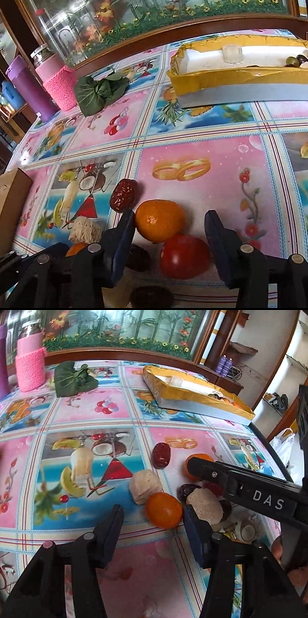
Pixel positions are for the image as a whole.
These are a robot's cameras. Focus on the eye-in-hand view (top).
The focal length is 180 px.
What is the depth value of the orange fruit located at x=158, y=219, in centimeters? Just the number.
10.9
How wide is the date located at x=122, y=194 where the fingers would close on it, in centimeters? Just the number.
2.2
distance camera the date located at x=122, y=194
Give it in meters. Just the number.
0.145
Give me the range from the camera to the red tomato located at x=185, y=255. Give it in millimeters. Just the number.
96
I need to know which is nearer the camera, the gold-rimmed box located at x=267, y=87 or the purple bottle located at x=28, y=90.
gold-rimmed box
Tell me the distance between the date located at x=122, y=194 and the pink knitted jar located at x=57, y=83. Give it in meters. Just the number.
0.357
